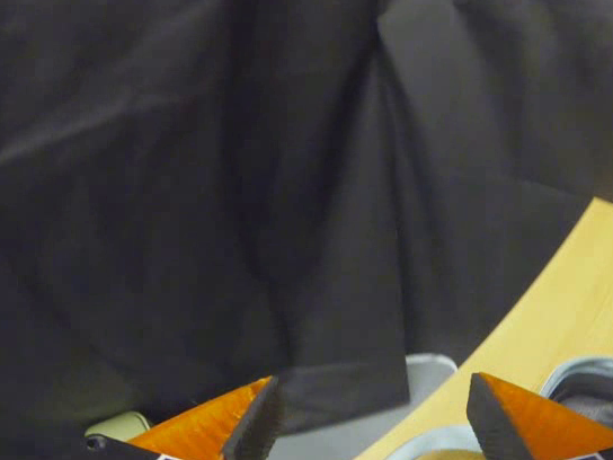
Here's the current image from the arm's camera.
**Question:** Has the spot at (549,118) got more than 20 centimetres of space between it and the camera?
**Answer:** yes

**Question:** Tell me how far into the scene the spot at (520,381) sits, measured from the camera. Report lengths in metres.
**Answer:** 0.196 metres

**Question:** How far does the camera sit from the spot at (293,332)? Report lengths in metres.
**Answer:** 0.667 metres

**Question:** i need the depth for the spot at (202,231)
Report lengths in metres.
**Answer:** 0.520 metres

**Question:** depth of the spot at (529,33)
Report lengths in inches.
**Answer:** 14.3 inches

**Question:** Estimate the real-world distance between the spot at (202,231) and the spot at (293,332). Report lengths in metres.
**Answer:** 0.292 metres

